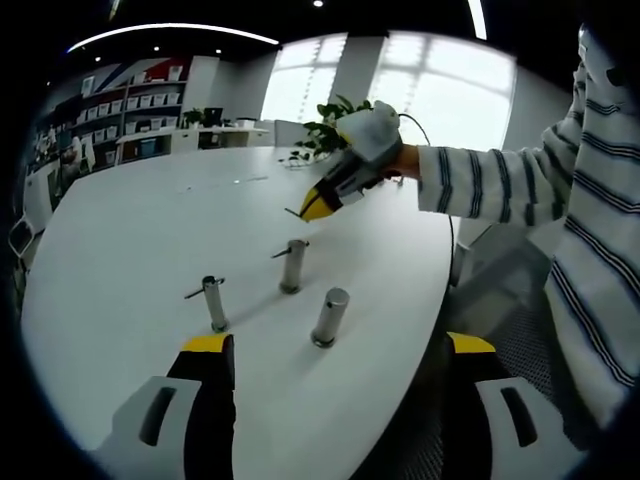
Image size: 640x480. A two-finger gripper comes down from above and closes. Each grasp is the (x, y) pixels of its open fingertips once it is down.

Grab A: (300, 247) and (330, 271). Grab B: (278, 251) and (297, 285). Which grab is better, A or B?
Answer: B

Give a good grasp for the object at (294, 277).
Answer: [[274, 252], [313, 280]]

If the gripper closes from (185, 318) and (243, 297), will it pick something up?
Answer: Yes

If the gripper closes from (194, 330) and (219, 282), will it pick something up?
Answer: Yes

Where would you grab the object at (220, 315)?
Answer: [[174, 314], [249, 296]]

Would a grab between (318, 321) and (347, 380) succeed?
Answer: No

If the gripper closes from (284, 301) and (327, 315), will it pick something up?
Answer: No

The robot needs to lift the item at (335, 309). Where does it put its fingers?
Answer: [[308, 310], [351, 325]]

